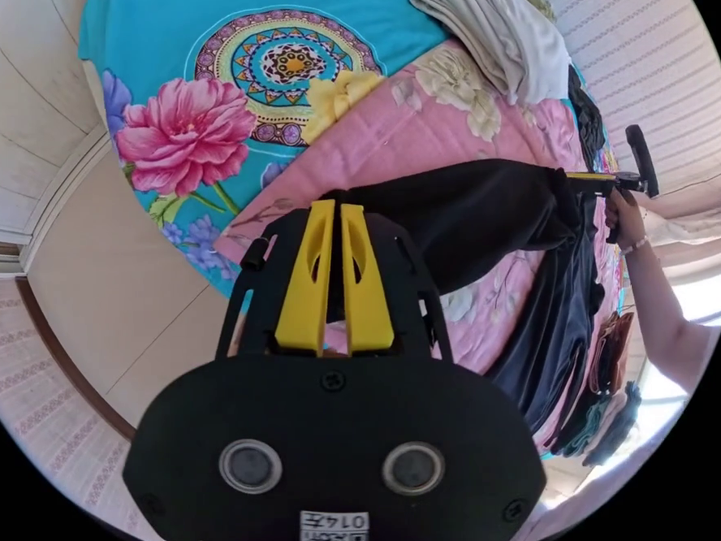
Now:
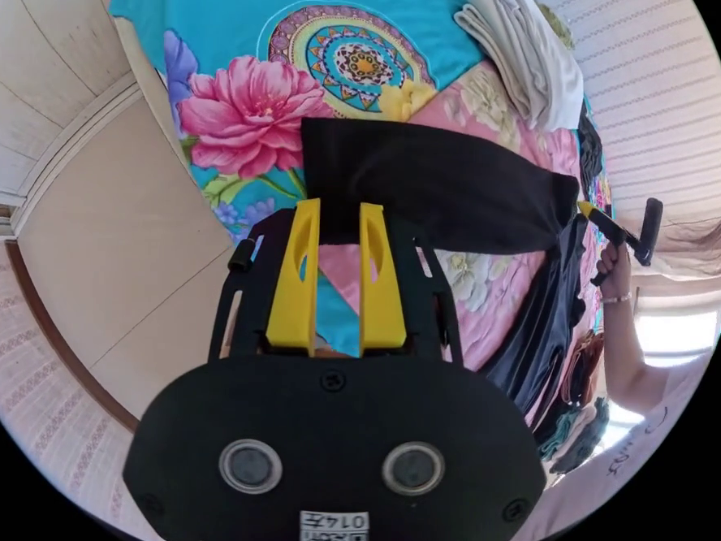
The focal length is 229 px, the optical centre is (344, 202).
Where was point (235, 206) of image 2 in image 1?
[178, 225]
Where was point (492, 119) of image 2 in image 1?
[460, 98]
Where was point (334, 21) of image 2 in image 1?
[263, 27]
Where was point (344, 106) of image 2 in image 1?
[269, 110]
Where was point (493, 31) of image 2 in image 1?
[453, 6]
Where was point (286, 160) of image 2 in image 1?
[210, 174]
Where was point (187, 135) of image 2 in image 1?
[126, 162]
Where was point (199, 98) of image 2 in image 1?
[132, 127]
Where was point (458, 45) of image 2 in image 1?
[414, 28]
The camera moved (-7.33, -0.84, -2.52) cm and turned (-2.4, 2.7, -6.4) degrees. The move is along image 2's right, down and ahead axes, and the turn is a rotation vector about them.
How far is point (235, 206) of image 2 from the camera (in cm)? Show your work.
In image 1: (178, 225)
Lens distortion: too large to triangulate
Depth ≈ 21.1 cm
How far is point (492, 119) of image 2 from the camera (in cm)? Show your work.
In image 1: (460, 98)
Lens distortion: too large to triangulate
Depth ≈ 32.7 cm
